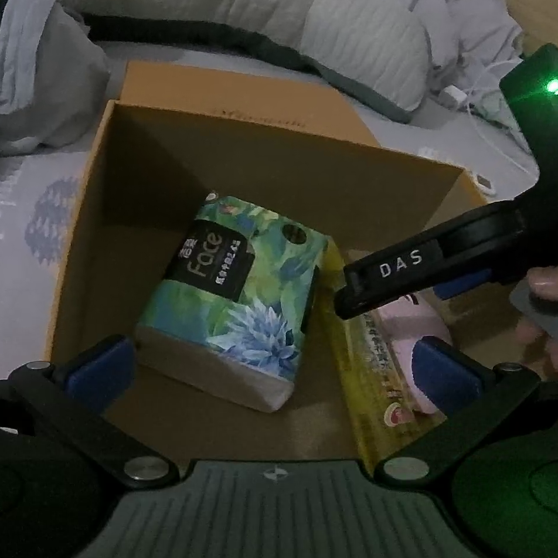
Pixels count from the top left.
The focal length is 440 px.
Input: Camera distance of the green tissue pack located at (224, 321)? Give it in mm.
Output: 243 millimetres.
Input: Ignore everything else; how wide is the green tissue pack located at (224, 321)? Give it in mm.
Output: 90 millimetres.
